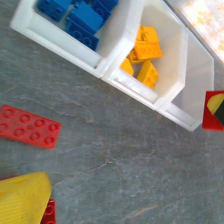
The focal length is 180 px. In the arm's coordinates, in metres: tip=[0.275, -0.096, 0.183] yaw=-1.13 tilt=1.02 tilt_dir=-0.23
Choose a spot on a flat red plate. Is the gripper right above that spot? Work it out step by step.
Flat red plate: at (26, 127)
Spot straight below the gripper: (36, 172)
Gap right in the image ~ -0.022 m
Gap up in the image ~ 0.048 m
Image right, in the arm's axes = (cos(yaw), sin(yaw)) = (cos(-1.13), sin(-1.13)) = (0.427, -0.904)
Image up, in the arm's axes = (-sin(yaw), cos(yaw)) = (0.904, 0.427)
Move = gap right * image right + gap up * image up = -0.022 * (0.427, -0.904) + 0.048 * (0.904, 0.427) = (0.034, 0.040) m
Goal = tip + move = (0.275, -0.096) + (0.034, 0.040) = (0.309, -0.056) m
Distance to move = sqrt(0.034**2 + 0.040**2) = 0.052 m
Lined up (within 0.02 m)? 0.052 >= 0.02, so no
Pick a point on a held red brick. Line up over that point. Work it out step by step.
Held red brick: at (212, 122)
Spot straight below the gripper: (36, 172)
Gap right in the image ~ 0.199 m
Gap up in the image ~ 0.068 m
Image right, in the arm's axes = (cos(yaw), sin(yaw)) = (cos(-1.13), sin(-1.13)) = (0.427, -0.904)
Image up, in the arm's axes = (-sin(yaw), cos(yaw)) = (0.904, 0.427)
Move = gap right * image right + gap up * image up = 0.199 * (0.427, -0.904) + 0.068 * (0.904, 0.427) = (0.146, -0.151) m
Goal = tip + move = (0.275, -0.096) + (0.146, -0.151) = (0.421, -0.247) m
Distance to move = sqrt(0.146**2 + (-0.151)**2) = 0.210 m
Lined up before moving (within 0.02 m)? 0.210 >= 0.02, so no
